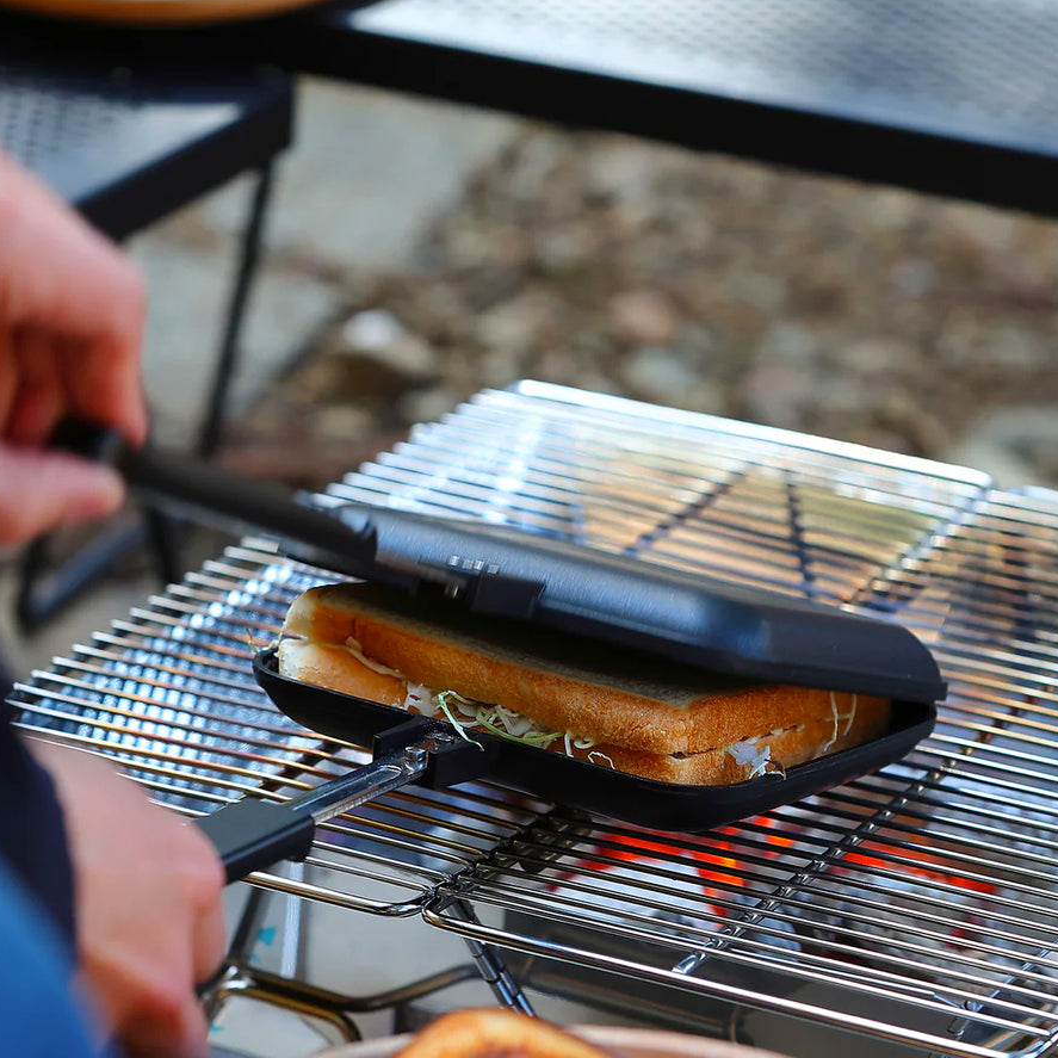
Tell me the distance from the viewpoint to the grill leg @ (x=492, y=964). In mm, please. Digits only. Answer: 604
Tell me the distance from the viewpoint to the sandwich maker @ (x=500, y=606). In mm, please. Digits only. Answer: 576
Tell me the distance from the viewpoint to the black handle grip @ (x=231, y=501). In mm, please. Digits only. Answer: 497
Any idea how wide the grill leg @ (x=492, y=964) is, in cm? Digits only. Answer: 0.7
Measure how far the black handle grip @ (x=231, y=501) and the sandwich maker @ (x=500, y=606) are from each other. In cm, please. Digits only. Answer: 10.0
